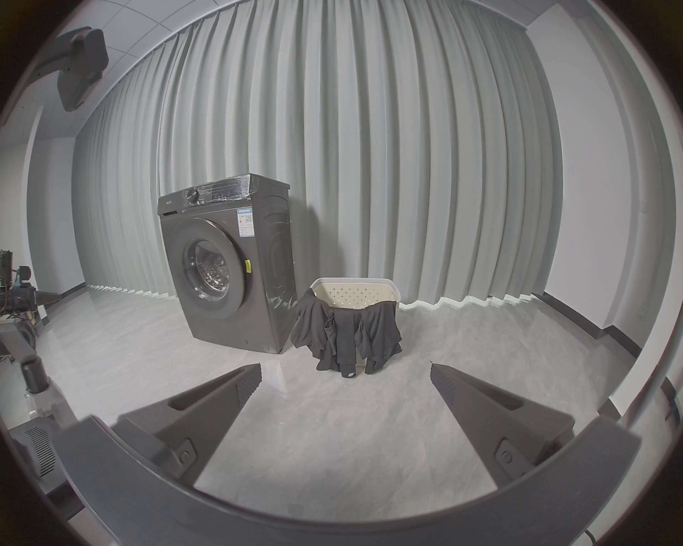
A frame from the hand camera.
(1) how far between the surface at 361,400 and the surface at 363,202
Tell me briefly.
Solution: The surface at 363,202 lies at a distance from the surface at 361,400 of about 1047 millimetres.
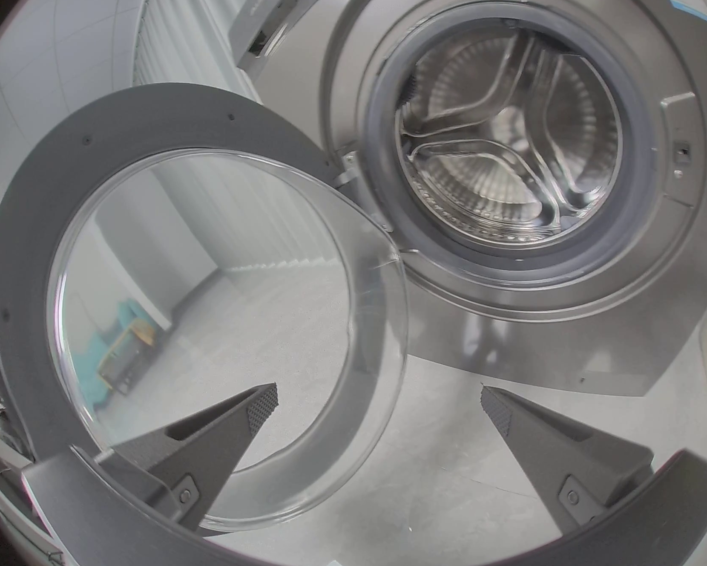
(2) how far between the surface at 436,192 and the surface at 442,123
Tell me briefly.
Solution: The surface at 442,123 lies at a distance from the surface at 436,192 of about 163 millimetres.
